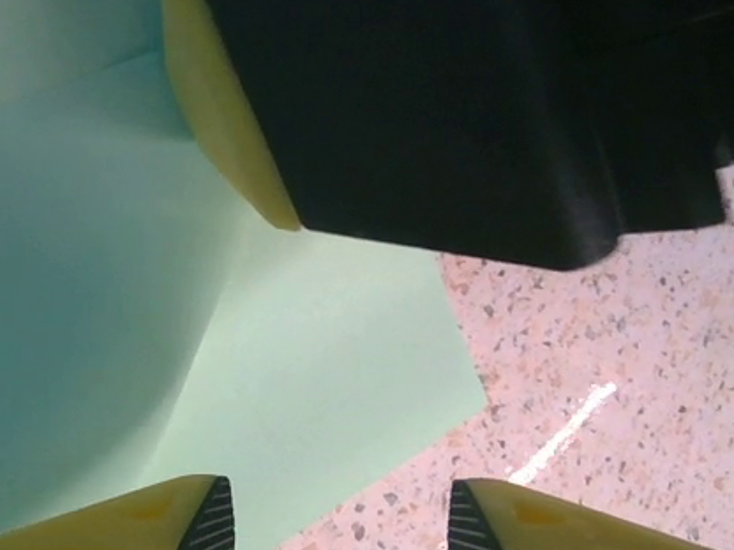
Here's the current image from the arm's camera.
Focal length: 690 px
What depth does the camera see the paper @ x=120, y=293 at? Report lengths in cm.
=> 11.4 centimeters
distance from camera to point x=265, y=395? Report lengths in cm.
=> 13.1 centimeters
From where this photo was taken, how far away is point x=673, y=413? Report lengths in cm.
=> 19.7 centimeters
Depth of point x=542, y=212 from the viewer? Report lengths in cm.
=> 7.0 centimeters
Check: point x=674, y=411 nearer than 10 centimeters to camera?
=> No
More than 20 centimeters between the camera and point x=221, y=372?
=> No
